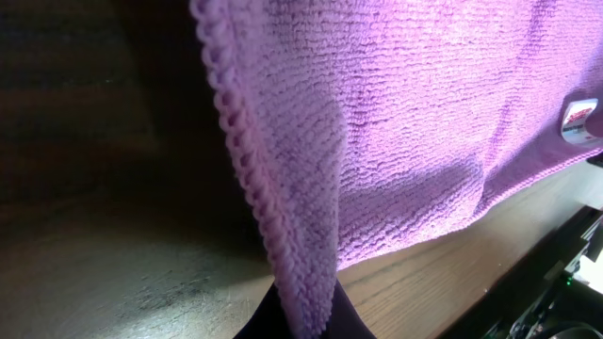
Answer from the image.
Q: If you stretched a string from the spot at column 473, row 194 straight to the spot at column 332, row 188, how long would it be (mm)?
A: Best guess: 90 mm.
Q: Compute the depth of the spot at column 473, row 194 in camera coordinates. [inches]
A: That's 5.6 in.
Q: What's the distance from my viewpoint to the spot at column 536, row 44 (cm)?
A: About 13.6 cm from the camera.
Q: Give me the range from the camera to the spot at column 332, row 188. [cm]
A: It's roughly 8.8 cm from the lens.
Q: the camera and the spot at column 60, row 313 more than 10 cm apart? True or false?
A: false
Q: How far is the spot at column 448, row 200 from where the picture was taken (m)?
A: Roughly 0.131 m from the viewpoint.
